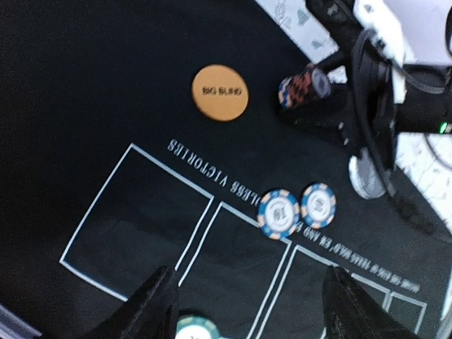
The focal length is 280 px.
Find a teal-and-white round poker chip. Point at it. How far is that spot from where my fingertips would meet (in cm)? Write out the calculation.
Where the fingertips would meet: at (251, 280), depth ≈ 9.4 cm
Teal-and-white round poker chip: at (318, 200), depth ≈ 24.1 cm
Forward = object depth - fingertip depth = 24.1 - 9.4 = 14.7 cm
Right of the fingertips ≈ 6.1 cm
Down from the fingertips ≈ 0.3 cm
Total distance = √(forward² + right² + down²) = √(14.7² + 6.1² + 0.3²) = 15.9 cm
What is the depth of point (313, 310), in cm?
20.9
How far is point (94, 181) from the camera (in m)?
0.160
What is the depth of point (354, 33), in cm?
14.8
